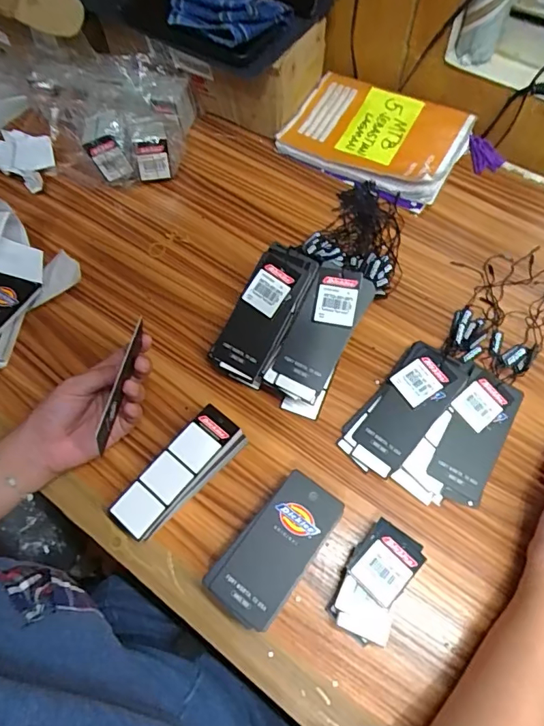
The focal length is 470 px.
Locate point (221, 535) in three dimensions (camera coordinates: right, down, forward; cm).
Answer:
(-4.2, 14.5, 39.6)

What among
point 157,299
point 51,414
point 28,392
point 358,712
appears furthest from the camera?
point 157,299

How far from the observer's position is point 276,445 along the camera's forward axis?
43.0cm

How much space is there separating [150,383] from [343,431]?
0.620 ft

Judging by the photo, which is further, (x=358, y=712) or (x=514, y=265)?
(x=514, y=265)

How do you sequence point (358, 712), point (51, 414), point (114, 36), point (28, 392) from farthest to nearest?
point (114, 36) > point (28, 392) > point (51, 414) > point (358, 712)

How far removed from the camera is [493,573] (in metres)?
0.376

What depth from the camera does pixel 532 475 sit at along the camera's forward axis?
1.342 ft

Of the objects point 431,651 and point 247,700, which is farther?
point 247,700

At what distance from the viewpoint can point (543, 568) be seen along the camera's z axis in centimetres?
33.5

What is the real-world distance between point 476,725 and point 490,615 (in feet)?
0.291

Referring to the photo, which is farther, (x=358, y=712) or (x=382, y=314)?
(x=382, y=314)

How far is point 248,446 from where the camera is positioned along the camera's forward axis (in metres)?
0.428

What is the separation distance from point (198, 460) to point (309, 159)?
386 mm

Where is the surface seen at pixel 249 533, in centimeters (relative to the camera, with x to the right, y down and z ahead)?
(-1.7, 13.0, 35.9)

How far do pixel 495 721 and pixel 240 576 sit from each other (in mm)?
181

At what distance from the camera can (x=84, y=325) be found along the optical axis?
49.2cm

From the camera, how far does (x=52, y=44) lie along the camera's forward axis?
0.587 m

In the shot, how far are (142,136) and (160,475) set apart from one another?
372 millimetres

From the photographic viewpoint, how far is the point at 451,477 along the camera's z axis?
403mm

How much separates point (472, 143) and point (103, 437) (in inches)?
21.49

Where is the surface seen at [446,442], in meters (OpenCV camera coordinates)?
(0.152, 0.069, 0.410)

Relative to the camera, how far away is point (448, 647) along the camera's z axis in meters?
0.356
